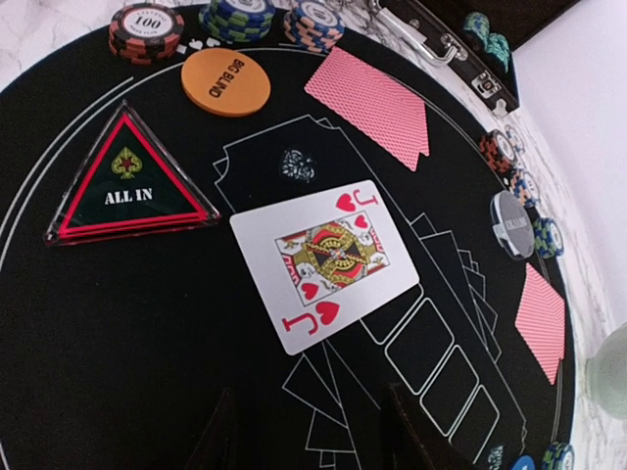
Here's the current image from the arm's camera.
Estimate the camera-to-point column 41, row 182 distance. 105 mm
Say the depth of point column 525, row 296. 232 mm
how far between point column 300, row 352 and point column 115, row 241 85 mm
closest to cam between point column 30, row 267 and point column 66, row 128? point column 30, row 267
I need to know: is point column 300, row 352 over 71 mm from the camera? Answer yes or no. yes
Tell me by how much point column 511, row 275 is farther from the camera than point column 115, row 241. 117 mm
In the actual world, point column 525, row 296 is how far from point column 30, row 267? 313 mm
